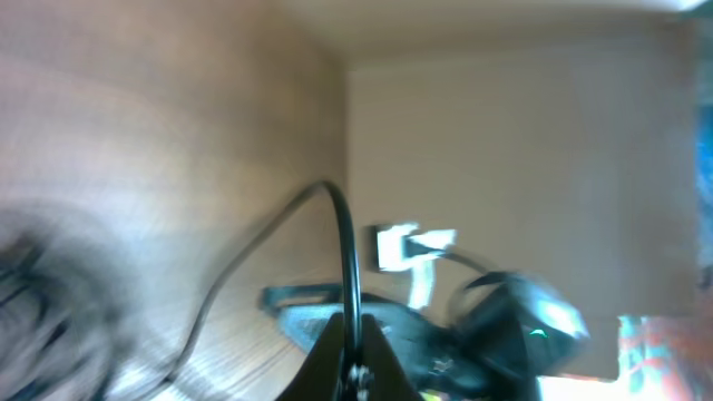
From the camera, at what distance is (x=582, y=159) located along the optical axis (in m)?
0.81

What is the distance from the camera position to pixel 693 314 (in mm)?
756

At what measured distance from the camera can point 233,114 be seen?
540mm

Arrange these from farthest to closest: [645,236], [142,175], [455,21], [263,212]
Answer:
[645,236]
[455,21]
[263,212]
[142,175]

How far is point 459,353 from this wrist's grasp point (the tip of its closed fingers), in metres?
0.24

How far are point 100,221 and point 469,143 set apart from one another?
2.534ft

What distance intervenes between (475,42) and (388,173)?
36.9cm

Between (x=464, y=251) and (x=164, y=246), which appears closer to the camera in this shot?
(x=164, y=246)

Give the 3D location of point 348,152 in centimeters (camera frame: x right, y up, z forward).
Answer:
(-2.4, 13.5, 98.6)

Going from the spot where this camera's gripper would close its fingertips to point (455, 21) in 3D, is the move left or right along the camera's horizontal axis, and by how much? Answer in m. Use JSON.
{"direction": "right", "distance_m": 0.199}

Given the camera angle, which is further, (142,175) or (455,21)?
(455,21)

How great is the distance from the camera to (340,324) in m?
0.08

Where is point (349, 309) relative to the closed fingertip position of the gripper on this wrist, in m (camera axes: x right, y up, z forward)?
(-0.001, 0.007, -0.004)

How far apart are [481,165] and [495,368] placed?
0.67 metres

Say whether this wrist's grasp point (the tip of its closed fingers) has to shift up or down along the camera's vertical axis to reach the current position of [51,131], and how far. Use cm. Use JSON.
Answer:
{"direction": "up", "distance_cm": 9.4}

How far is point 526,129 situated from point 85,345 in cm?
88.7

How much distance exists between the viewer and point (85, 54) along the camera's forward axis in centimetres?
33.6

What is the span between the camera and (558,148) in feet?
2.72

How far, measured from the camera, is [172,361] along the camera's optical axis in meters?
0.43

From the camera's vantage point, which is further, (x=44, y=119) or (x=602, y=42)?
(x=602, y=42)

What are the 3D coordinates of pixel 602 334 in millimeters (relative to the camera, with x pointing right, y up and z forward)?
(558, -303, 814)

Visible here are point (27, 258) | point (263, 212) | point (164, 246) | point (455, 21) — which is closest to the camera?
point (27, 258)

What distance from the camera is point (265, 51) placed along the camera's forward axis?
0.62 metres

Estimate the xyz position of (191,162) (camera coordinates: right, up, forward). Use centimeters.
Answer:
(-21.2, 5.0, 46.0)

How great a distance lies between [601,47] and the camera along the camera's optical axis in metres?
0.80

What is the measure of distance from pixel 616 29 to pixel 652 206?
0.39 meters

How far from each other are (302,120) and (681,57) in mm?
806
